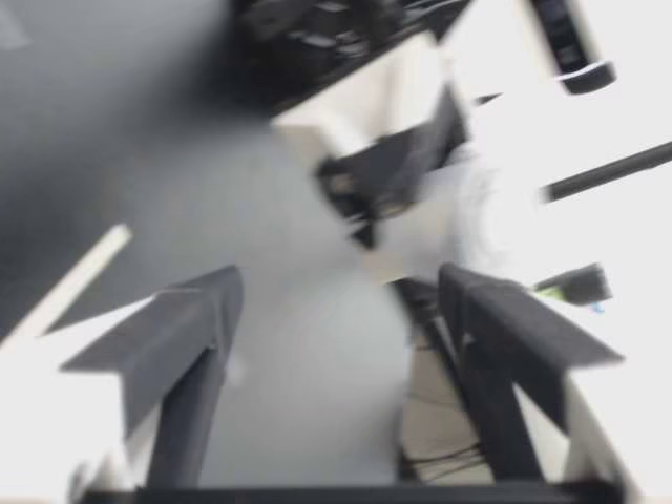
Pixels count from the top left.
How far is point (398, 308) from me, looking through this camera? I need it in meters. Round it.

0.68

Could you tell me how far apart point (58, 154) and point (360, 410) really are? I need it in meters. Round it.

0.31

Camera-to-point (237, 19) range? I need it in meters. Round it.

0.53

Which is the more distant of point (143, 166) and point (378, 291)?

point (378, 291)

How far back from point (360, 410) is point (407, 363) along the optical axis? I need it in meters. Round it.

0.13

